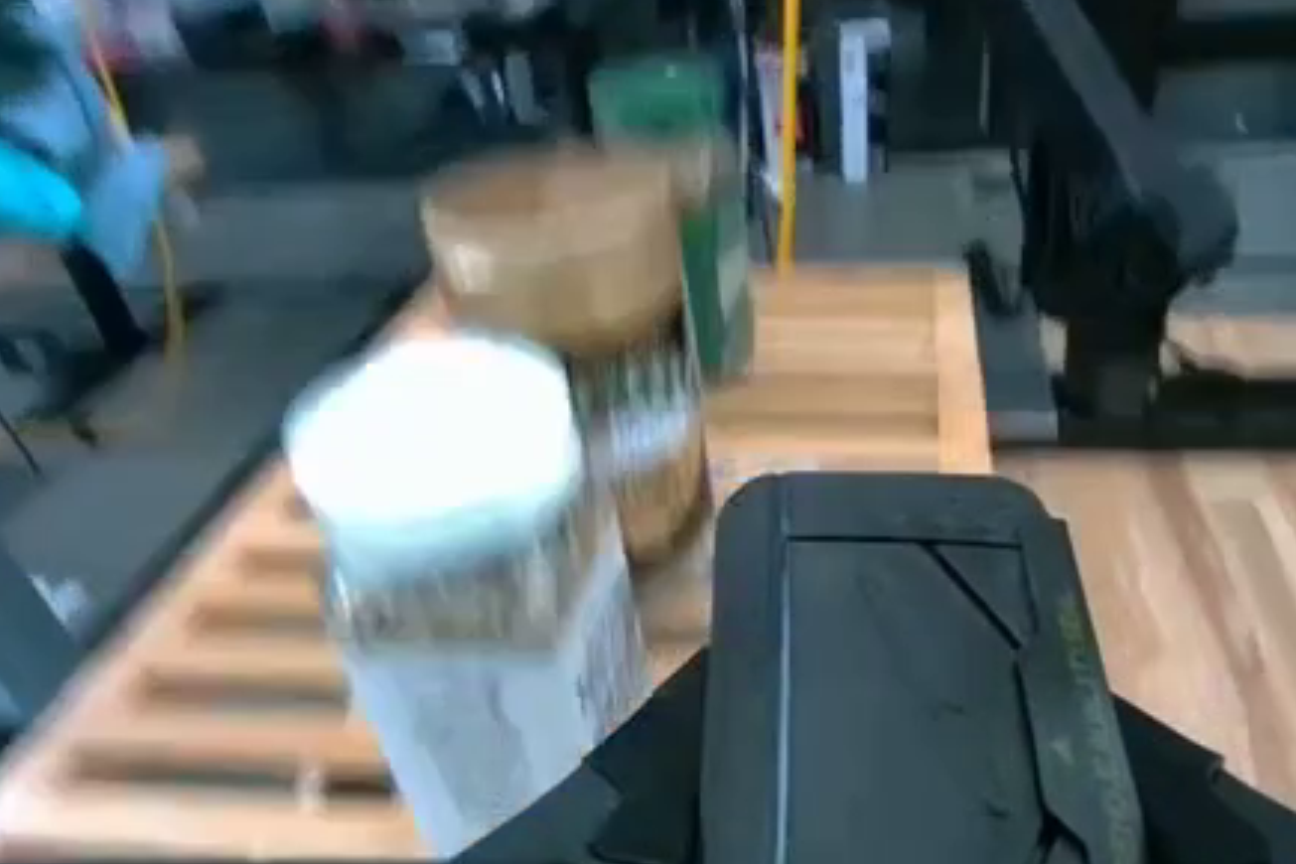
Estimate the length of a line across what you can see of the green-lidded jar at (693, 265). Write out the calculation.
Actual size ~ 11.0 cm
Opposite edges: (648, 59), (718, 379)
Size in the image = sqrt((718 - 648)**2 + (379 - 59)**2) = 328 px
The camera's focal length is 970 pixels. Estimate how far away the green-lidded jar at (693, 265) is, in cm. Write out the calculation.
Depth = focal length * actual size / size in the image = 970 * 11.0 / 328 = 32.5 cm
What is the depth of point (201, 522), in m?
1.816
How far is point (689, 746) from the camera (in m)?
0.077
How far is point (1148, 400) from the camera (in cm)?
59.1
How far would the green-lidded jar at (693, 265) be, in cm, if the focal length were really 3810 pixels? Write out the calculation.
Depth = focal length * actual size / size in the image = 3810 * 11.0 / 328 = 127.8 cm
